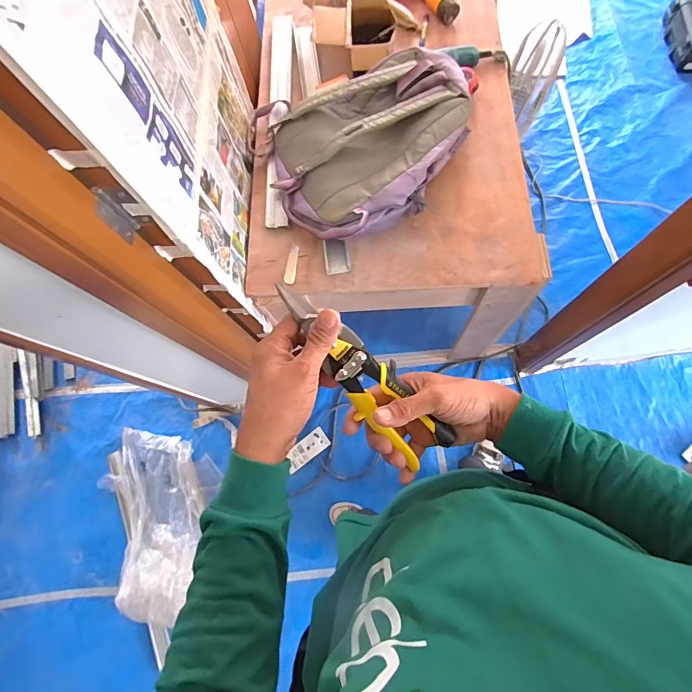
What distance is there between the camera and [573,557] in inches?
10.88

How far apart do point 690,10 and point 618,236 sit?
98.3 cm

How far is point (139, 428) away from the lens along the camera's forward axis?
4.917 feet

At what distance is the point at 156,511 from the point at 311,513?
0.510 metres

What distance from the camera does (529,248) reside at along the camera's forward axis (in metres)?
0.806

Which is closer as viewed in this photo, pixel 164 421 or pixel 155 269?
pixel 155 269

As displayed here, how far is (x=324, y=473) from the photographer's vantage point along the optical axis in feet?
4.649

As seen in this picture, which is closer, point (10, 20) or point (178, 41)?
point (10, 20)

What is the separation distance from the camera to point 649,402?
132.5cm

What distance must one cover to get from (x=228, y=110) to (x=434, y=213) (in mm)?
461

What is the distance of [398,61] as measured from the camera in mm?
861

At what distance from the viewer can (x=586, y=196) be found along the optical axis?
1.557 metres

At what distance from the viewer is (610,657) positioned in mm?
202

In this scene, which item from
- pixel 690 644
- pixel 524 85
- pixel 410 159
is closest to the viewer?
pixel 690 644

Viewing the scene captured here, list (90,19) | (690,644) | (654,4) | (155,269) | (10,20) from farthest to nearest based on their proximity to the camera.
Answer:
1. (654,4)
2. (155,269)
3. (90,19)
4. (10,20)
5. (690,644)

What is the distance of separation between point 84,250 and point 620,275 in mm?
1050

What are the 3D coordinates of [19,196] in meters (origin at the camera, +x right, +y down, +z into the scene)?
(-0.283, -0.130, 0.368)

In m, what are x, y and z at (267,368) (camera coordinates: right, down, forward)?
(-0.071, 0.020, 0.382)

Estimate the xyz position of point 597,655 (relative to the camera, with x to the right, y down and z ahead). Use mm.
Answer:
(129, 158, 205)

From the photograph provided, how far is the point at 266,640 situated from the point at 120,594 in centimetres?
121.1

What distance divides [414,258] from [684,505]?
610mm

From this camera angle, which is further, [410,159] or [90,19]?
[410,159]

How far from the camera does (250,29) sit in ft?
3.259
